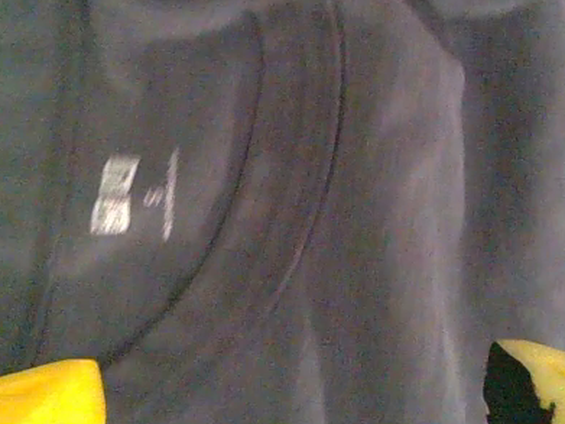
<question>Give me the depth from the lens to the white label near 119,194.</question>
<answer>The depth is 169 mm.</answer>
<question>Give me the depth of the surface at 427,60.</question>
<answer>The depth is 162 mm.</answer>
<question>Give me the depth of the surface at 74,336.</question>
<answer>The depth is 180 mm.</answer>
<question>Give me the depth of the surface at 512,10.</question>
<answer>The depth is 159 mm.</answer>
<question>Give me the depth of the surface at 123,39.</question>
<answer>The depth is 157 mm.</answer>
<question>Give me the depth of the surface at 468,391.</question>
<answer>The depth is 190 mm.</answer>
